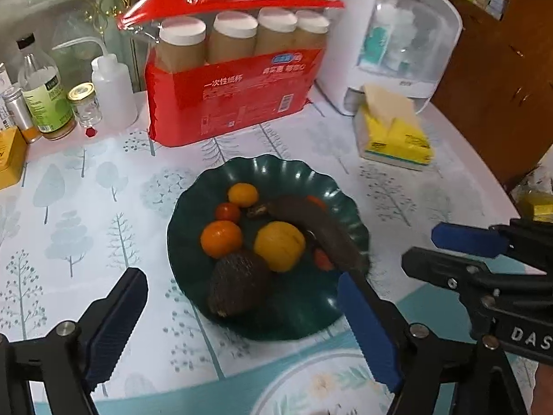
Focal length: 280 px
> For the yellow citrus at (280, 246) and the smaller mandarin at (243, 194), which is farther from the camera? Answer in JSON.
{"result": "smaller mandarin"}
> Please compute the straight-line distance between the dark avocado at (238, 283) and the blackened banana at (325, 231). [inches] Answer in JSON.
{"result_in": 4.3}
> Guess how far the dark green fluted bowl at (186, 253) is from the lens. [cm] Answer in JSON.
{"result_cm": 30.4}
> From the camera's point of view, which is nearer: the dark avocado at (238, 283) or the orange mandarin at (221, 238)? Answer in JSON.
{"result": "dark avocado"}
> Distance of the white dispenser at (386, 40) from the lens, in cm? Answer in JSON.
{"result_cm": 43.6}
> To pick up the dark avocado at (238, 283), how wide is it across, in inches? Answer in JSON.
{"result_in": 2.6}
